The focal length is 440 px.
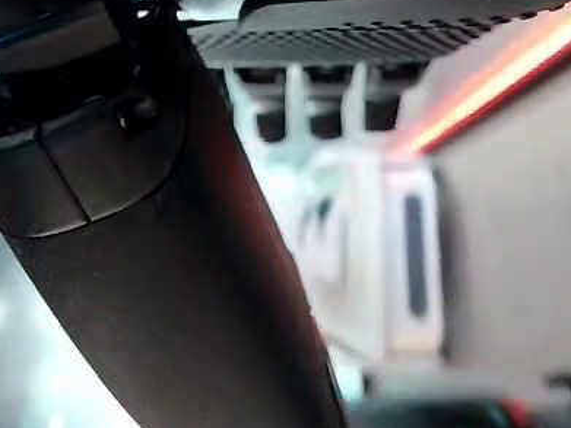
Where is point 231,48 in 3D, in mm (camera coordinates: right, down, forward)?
(-10, -30, 77)

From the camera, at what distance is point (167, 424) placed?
0.240ft

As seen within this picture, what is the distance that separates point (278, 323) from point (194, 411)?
2.0 centimetres

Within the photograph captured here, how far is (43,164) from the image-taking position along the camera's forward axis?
5.5 cm

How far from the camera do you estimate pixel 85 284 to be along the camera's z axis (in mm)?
61

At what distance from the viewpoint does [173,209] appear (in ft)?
0.197

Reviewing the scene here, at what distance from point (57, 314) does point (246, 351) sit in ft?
0.095

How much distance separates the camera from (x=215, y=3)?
6.0 centimetres

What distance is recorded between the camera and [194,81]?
60 mm

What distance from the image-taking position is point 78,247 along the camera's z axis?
59 millimetres

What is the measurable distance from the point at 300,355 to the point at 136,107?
49 millimetres

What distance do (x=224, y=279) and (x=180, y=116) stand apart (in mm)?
25

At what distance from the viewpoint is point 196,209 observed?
0.202ft

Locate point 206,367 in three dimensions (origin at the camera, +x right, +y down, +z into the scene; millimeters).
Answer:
(-13, 24, 70)

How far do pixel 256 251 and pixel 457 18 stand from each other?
4.7 cm

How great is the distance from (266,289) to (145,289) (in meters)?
0.019

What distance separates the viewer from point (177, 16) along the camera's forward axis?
0.061 m

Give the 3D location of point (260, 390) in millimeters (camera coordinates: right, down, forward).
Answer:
(-4, 30, 74)

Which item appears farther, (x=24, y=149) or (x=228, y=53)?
(x=228, y=53)

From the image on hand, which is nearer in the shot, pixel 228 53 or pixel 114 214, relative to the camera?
pixel 114 214
